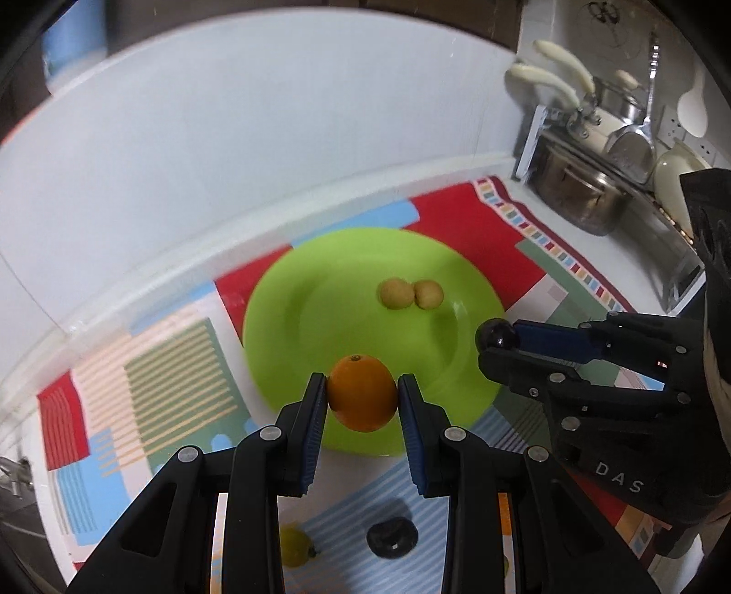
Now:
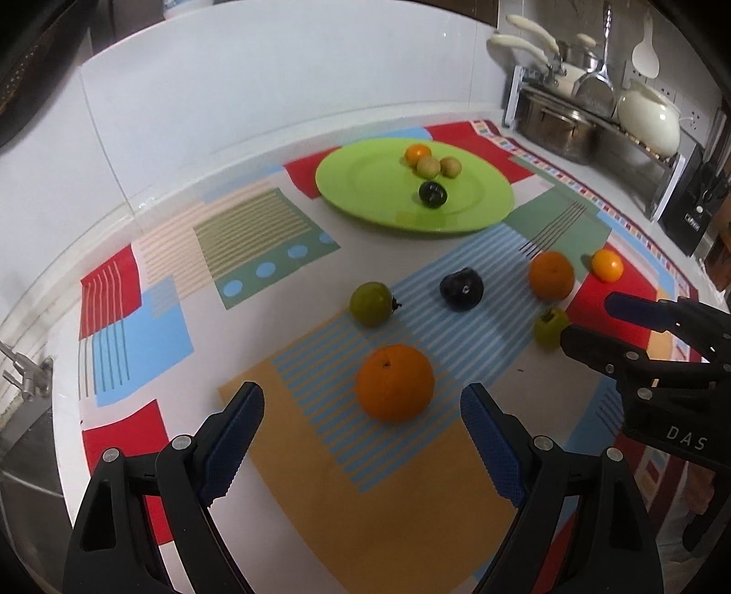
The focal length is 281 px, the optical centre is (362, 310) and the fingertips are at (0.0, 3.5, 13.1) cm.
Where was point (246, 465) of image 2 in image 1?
out of view
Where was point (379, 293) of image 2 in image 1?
[295, 547]
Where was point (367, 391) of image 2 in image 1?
out of view
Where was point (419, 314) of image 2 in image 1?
[340, 560]
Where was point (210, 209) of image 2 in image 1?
[138, 345]
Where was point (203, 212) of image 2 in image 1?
[130, 348]
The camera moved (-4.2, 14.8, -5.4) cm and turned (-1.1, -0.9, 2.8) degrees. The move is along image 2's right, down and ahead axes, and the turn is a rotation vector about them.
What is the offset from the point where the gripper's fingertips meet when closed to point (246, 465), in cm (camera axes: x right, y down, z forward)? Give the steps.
In image 1: out of view, so can't triangulate
Depth: about 13.1 cm
Right of the camera: about -6.5 cm
Down from the camera: about 8.7 cm
From the fingertips = (right, down, depth) - fingertips = (-6.5, 8.7, 13.1) - (0.0, 3.5, 13.1) = (-6.5, 5.2, 0.0) cm
Between the fingers? no
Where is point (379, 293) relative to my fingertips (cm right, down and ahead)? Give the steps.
In image 1: (295, 547)
Lens distortion: too large to triangulate
Depth: about 17.2 cm
Right of the camera = (x - centre x) * depth / focal length = (379 - 362) * 17.2 / 281 = 1.0 cm
Down from the camera = (y - centre y) * depth / focal length = (293 - 310) * 17.2 / 281 = -1.0 cm
From the fingertips = (right, down, depth) - fingertips = (1.0, -1.0, 17.2) - (0.0, 3.5, 13.1) = (1.0, -4.5, 4.1) cm
Between the fingers? no
